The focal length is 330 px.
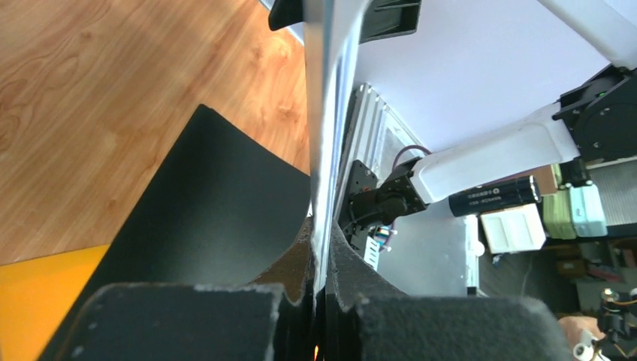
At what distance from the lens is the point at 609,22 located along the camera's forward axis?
0.957 feet

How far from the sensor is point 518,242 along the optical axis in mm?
2955

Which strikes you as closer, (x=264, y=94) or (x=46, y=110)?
(x=46, y=110)

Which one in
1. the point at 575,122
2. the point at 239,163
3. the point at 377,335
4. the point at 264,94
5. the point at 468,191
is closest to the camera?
the point at 377,335

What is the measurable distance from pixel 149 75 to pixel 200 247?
0.209 metres

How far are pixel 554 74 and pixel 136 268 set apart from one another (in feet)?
2.513

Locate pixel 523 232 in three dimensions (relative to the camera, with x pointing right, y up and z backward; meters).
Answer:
(1.805, -0.440, -2.926)

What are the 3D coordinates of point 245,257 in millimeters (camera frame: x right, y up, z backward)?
(-98, -91, -400)

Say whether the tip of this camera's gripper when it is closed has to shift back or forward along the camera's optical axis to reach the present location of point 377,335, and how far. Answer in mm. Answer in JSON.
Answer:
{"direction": "back", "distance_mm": 116}

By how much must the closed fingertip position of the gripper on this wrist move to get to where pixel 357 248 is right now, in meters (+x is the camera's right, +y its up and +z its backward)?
(0.059, -0.094, -0.411)

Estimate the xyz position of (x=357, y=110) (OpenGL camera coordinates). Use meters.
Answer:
(0.070, 0.154, -0.684)

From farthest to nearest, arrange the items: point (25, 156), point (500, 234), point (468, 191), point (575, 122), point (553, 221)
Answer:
point (553, 221), point (500, 234), point (468, 191), point (575, 122), point (25, 156)

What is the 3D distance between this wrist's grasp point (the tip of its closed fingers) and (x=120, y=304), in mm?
118

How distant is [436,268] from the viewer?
0.756 meters

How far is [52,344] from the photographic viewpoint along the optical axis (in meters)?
0.262

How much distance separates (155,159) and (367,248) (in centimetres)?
37.6

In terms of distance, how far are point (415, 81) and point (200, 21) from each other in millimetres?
452

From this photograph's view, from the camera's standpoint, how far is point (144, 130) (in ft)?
1.176

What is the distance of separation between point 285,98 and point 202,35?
151 mm

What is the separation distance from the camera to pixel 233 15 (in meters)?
0.497

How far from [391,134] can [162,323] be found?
29.79 inches

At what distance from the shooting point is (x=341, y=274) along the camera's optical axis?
8.2 centimetres

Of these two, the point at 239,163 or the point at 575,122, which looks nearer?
the point at 575,122

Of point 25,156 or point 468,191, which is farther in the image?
point 468,191

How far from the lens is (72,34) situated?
0.331m

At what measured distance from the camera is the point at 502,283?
11.162 ft

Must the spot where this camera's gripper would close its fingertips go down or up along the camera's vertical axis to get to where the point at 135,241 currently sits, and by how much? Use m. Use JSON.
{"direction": "down", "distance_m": 0.040}
